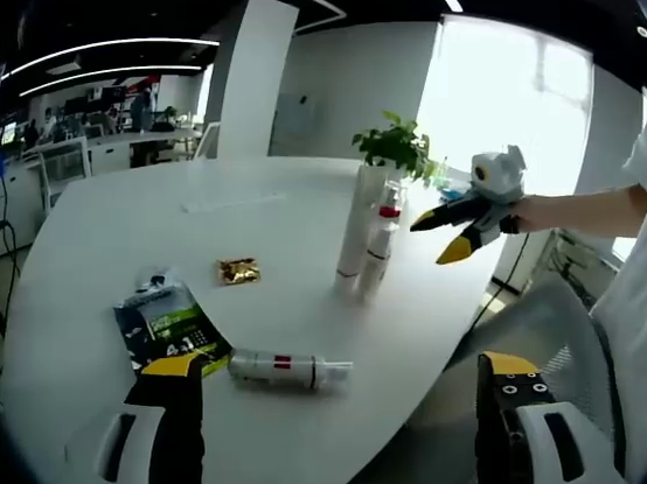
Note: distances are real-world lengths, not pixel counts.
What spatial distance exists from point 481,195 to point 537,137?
228.3cm

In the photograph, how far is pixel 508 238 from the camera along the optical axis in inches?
74.78

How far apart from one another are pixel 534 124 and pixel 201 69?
667.6 centimetres

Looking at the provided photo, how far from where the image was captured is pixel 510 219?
280 mm

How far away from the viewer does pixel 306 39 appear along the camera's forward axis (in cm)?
289.9

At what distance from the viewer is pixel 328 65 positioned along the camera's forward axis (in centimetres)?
279.3

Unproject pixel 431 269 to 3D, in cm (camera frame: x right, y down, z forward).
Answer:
(22.3, 5.8, 47.8)

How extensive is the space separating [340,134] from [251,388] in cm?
318.6

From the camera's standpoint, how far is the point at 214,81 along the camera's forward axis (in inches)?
92.77

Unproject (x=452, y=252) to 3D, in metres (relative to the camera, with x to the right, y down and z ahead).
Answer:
(0.170, 0.013, 0.295)

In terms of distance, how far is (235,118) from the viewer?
2529 millimetres

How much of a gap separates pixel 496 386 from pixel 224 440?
0.21 meters

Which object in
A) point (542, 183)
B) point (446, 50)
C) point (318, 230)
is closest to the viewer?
point (318, 230)

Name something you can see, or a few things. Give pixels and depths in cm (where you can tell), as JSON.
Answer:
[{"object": "fallen bottle", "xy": [290, 370], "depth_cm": 20.6}, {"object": "white table", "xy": [101, 210]}]

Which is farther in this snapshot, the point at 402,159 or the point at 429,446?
the point at 402,159

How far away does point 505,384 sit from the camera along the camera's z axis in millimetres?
64

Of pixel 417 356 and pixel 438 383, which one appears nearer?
pixel 438 383

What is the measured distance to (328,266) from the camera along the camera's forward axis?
16.74 inches
